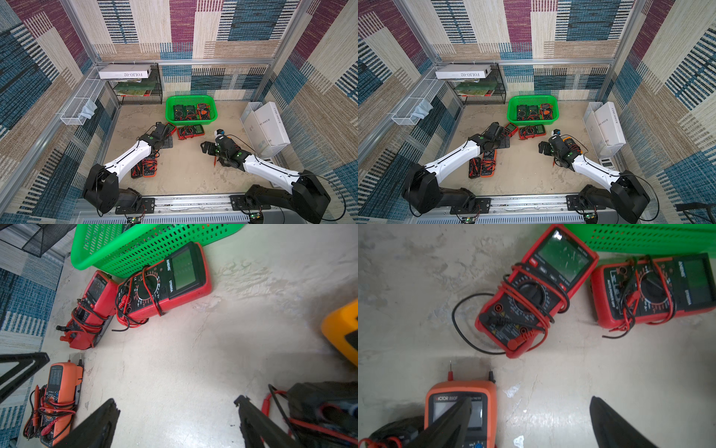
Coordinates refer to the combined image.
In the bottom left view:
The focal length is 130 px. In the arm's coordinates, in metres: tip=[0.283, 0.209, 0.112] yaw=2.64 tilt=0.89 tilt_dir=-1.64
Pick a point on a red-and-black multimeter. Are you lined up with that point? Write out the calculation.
Red-and-black multimeter: at (164, 284)
Where the gripper would land if lowered vertically: (209, 394)
Gap right in the image ≈ -0.053 m
Gap up in the image ≈ 0.160 m
Image right, in the arm's axes = (cos(yaw), sin(yaw)) = (cos(2.64), sin(2.64)) = (-0.877, 0.481)
Image up, in the arm's axes = (-sin(yaw), cos(yaw)) = (-0.481, -0.877)
Move = gap right · image right + gap up · image up = -0.053 · (-0.877, 0.481) + 0.160 · (-0.481, -0.877) = (-0.030, -0.166) m
Target = tip + move = (0.283, 0.209) + (-0.030, -0.166) = (0.253, 0.043) m
Length of the move = √((-0.030)² + (-0.166)²) = 0.169 m
Lined up (within 0.02 m)? 0.169 ≥ 0.02, so no
